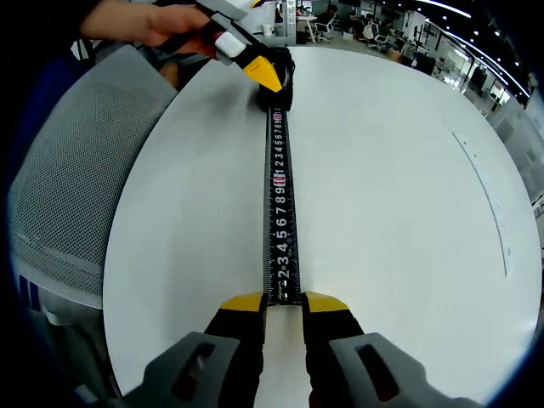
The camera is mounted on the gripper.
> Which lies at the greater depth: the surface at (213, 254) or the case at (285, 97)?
the case at (285, 97)
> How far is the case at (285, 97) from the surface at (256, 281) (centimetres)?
21.2 cm
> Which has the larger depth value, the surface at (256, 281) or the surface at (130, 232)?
the surface at (130, 232)
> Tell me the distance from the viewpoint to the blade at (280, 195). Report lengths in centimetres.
14.7 cm
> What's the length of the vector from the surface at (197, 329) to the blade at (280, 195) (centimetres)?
13.5 cm
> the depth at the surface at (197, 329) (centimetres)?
11.5 cm
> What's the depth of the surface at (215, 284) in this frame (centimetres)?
13.2 cm
